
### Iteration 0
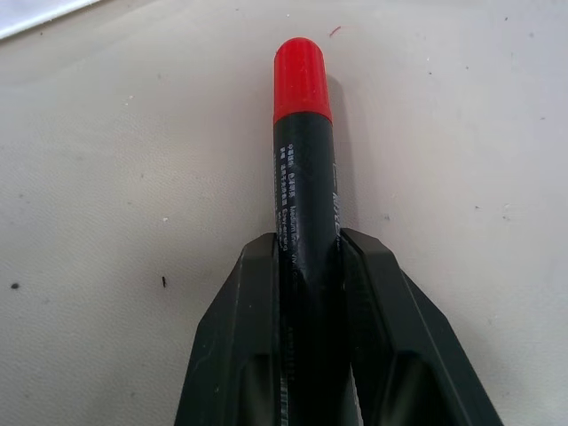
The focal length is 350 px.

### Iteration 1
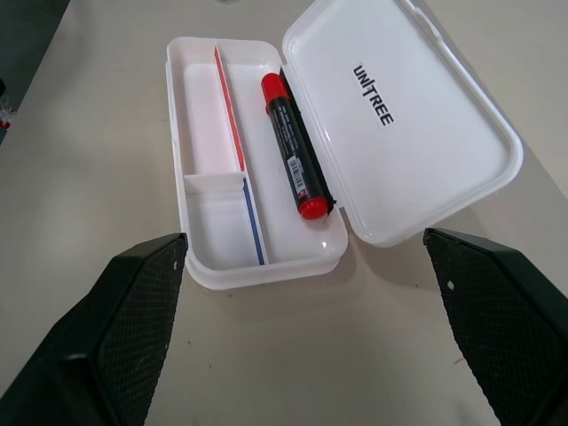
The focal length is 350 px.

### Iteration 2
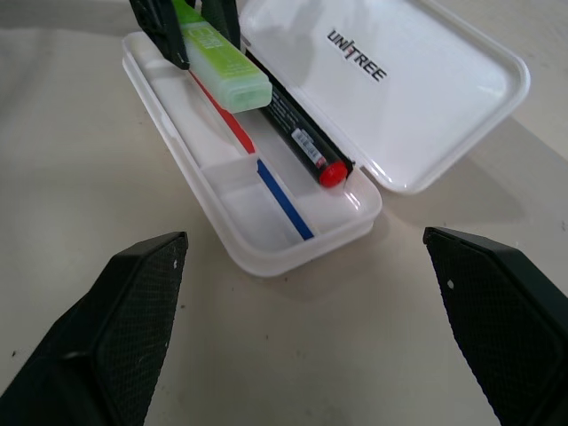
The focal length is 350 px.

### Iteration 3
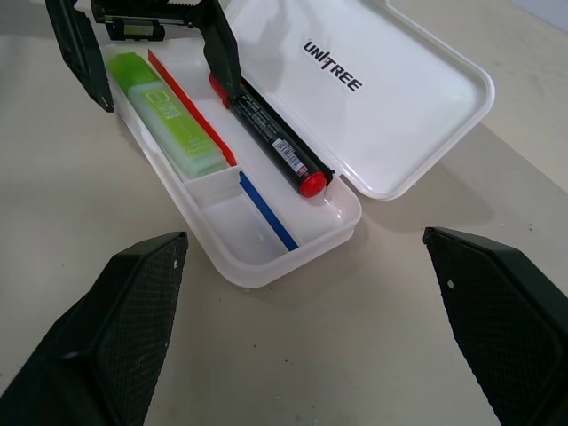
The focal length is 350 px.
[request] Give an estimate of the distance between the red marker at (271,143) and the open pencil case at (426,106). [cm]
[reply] 8.8 cm
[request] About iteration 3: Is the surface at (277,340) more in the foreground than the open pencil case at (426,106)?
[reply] yes
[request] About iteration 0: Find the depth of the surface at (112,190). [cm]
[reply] 10.5 cm
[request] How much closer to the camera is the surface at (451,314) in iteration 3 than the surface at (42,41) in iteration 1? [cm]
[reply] 18.1 cm
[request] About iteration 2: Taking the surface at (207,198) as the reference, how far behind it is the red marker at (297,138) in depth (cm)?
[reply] 3.1 cm
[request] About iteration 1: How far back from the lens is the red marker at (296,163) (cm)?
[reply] 21.0 cm
